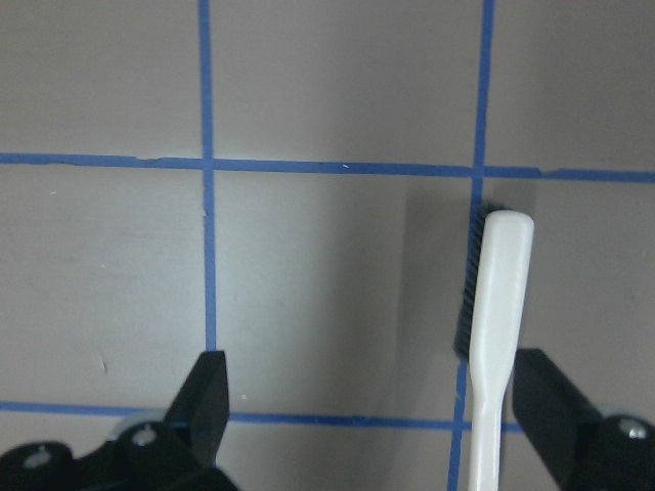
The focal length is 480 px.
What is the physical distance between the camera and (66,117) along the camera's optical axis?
42.1 centimetres

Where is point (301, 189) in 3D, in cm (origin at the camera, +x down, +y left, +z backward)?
(-4.9, 3.1, -42.9)

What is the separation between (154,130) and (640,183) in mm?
434

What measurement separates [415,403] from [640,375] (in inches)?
8.48

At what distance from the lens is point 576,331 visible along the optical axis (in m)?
0.45

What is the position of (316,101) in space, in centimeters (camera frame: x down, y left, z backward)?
(-12.4, 1.7, -41.7)

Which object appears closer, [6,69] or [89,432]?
[6,69]

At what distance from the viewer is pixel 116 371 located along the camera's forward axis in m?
0.46

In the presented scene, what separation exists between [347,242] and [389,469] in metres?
0.23

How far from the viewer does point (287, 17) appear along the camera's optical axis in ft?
1.33

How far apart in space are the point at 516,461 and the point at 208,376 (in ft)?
1.44

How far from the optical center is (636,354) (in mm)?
450

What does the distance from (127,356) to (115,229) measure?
12.2cm

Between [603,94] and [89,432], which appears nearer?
[603,94]

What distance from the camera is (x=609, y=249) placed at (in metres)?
0.43

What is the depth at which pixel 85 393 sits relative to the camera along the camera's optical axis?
1.519 feet

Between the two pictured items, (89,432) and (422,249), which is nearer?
(422,249)

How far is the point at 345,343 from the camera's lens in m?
0.45

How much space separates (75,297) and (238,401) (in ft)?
0.60

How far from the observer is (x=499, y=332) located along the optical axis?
39.2 cm

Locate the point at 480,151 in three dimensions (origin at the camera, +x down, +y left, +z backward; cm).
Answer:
(-8.1, -12.7, -42.2)
